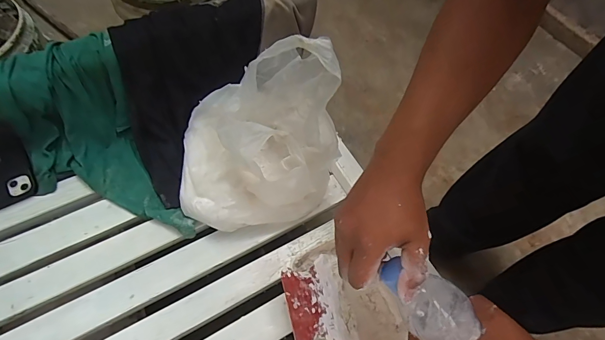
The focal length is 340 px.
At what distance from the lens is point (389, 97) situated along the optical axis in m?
1.23

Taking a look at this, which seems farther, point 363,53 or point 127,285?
point 363,53

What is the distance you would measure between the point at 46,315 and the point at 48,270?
2.39 inches

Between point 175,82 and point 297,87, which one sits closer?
point 297,87

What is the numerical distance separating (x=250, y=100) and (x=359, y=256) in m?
0.33

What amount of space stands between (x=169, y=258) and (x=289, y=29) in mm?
459

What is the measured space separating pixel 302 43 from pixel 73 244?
0.44 metres

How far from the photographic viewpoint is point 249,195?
1.721 ft

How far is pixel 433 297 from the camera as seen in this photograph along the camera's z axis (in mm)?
331

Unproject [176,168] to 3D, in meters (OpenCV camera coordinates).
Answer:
(-0.208, -0.002, 0.566)

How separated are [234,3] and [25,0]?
128.0 centimetres

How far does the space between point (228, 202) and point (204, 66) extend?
0.25m

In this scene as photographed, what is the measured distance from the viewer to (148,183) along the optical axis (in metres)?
0.56

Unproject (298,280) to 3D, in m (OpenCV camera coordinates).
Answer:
(-0.005, 0.144, 0.446)

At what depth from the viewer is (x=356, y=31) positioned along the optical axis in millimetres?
1439

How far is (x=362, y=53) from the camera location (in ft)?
4.47

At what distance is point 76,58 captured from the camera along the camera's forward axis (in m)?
0.51

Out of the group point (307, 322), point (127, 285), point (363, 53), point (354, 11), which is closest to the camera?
point (307, 322)

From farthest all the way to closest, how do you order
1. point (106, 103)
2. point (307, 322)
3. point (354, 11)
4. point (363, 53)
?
point (354, 11), point (363, 53), point (106, 103), point (307, 322)

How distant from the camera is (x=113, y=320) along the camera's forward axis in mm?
474

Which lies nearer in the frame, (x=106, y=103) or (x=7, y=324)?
(x=7, y=324)

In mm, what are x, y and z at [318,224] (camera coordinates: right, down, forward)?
(27, 89, 558)

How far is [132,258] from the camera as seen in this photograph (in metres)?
0.51
